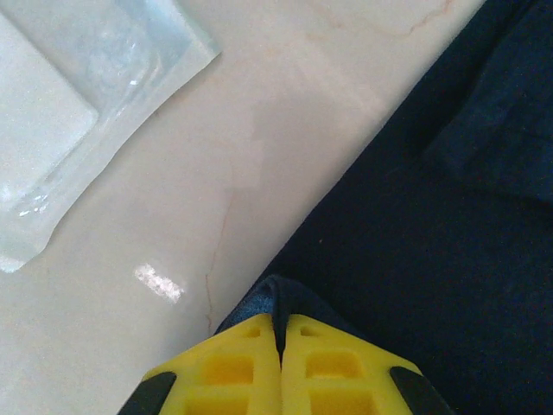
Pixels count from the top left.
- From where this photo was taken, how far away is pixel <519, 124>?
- 10.2 cm
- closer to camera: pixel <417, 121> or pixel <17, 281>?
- pixel <417, 121>
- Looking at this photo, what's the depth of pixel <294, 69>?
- 11.0 cm
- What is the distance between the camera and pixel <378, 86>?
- 11.0 cm
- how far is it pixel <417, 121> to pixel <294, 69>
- 4.3 cm
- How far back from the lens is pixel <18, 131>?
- 11.5 cm
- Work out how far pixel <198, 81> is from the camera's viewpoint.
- 11.2 cm
